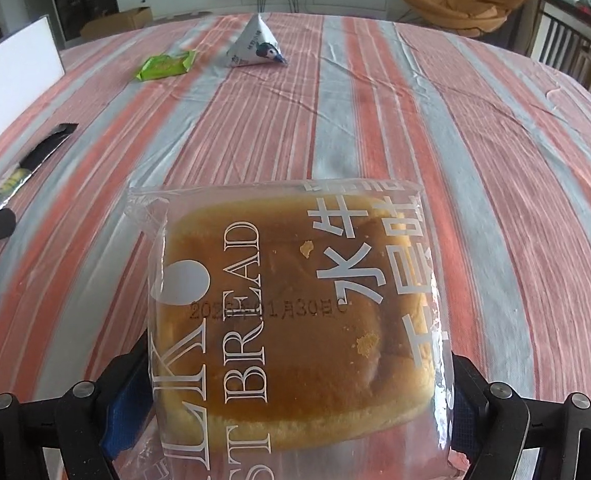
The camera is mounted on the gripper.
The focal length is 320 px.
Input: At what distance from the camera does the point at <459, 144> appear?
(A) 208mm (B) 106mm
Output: A
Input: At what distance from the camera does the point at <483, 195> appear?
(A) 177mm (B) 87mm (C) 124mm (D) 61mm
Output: A
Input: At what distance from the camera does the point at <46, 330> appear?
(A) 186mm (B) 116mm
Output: B
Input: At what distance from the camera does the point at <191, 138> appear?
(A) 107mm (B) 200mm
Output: B
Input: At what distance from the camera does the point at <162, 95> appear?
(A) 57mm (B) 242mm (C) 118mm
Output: B
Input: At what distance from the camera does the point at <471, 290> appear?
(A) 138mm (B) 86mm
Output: A
